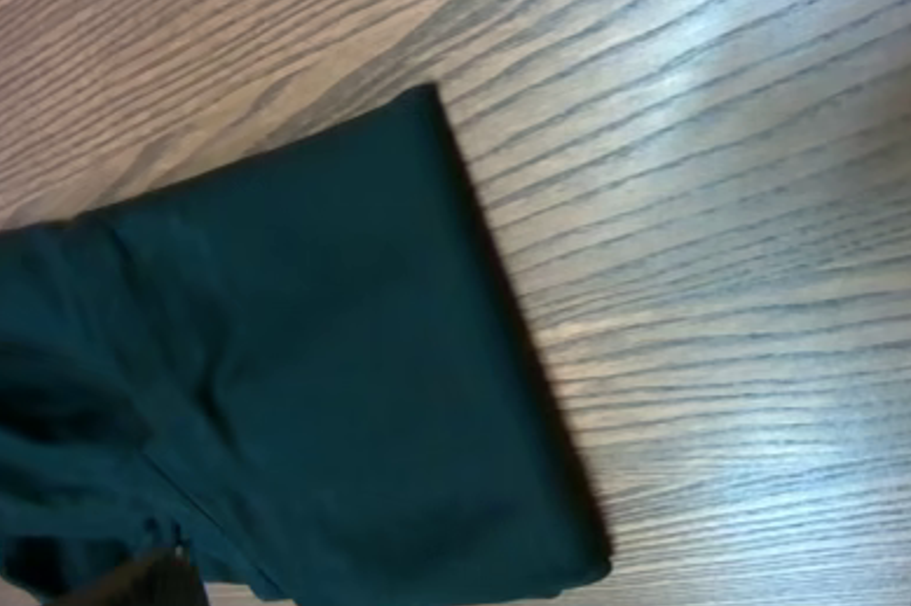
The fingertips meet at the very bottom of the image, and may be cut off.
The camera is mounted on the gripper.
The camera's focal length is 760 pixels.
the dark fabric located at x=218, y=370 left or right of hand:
Left.
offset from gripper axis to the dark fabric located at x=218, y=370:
Left by 0.154 meters / down by 0.095 meters.
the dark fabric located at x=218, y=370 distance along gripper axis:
0.227 meters.
